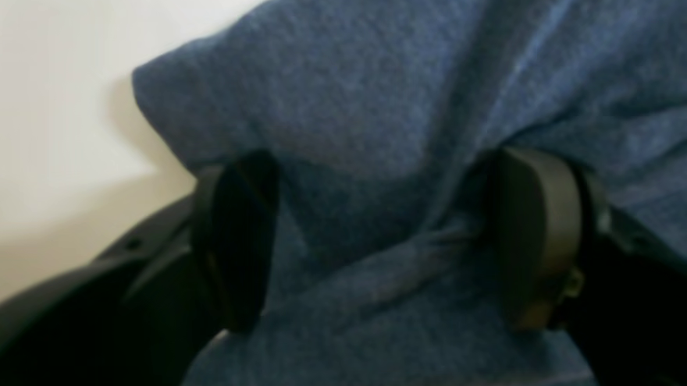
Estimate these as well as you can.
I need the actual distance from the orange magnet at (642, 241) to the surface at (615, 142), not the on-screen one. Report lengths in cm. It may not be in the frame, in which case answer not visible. not visible
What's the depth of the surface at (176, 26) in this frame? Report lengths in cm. 13.7 centimeters
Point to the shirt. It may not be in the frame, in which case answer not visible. (433, 72)
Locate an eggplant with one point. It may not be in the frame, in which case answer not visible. not visible
